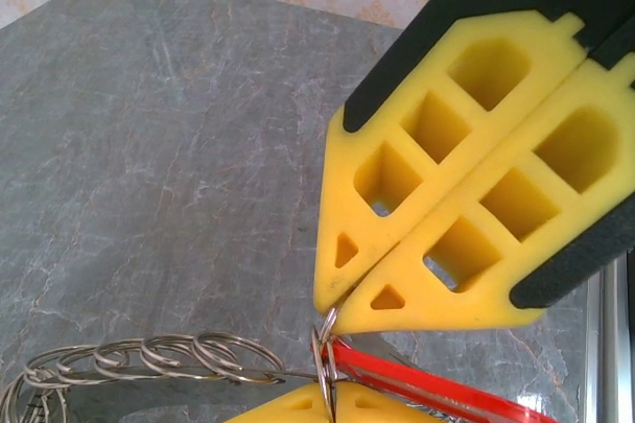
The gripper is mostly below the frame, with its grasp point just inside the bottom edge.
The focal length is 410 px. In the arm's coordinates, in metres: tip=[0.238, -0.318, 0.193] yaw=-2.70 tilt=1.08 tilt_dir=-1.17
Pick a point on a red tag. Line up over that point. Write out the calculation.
Red tag: at (449, 394)
Going straight down, the gripper lands at: (334, 403)
Gap right in the image ≈ 0.020 m
Gap up in the image ≈ -0.005 m, after correcting for the viewing angle (in raw pixels, the point is above the landing spot)
Image right, in the arm's axes = (cos(yaw), sin(yaw)) = (cos(-2.70), sin(-2.70)) = (-0.904, -0.427)
Image up, in the arm's axes = (-sin(yaw), cos(yaw)) = (0.427, -0.904)
Move = gap right × image right + gap up × image up = 0.020 × (-0.904, -0.427) + (-0.005) × (0.427, -0.904) = (-0.020, -0.004) m
Target = tip + move = (0.238, -0.318) + (-0.020, -0.004) = (0.218, -0.322) m
Distance to move = √((-0.020)² + (-0.004)²) = 0.02040 m
Lined up before moving (within 0.02 m)? 0.02040 ≥ 0.02, so no
